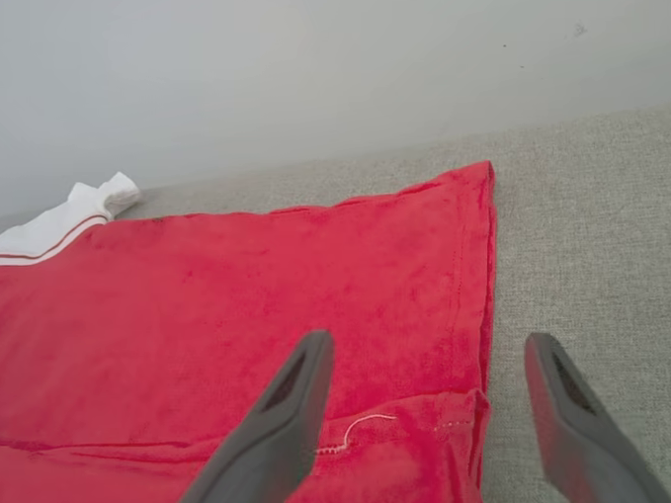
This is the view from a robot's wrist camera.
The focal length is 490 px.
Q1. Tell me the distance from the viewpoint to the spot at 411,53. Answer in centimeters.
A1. About 46.1 centimeters.

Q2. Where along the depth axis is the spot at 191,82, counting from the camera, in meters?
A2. About 0.544 meters.

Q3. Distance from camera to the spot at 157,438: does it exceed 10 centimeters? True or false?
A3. True.

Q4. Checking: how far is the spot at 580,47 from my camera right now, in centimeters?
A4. About 41.6 centimeters.

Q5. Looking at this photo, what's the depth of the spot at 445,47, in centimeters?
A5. About 44.8 centimeters.

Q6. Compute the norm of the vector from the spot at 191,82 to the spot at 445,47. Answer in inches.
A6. About 10.5 inches.

